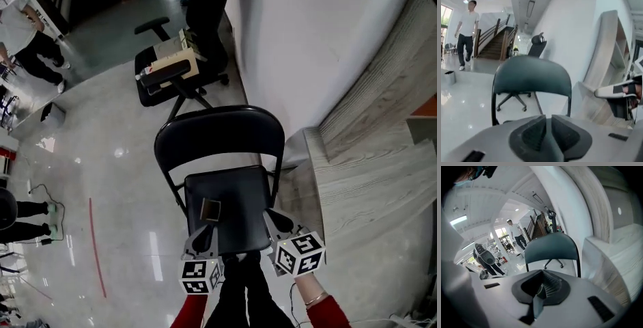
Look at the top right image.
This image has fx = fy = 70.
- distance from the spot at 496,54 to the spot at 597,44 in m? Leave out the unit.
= 3.699
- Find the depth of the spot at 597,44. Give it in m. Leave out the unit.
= 0.336
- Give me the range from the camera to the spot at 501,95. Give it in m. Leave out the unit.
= 1.094
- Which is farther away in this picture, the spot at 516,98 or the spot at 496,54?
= spot at 496,54
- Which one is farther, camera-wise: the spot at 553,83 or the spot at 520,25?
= spot at 520,25
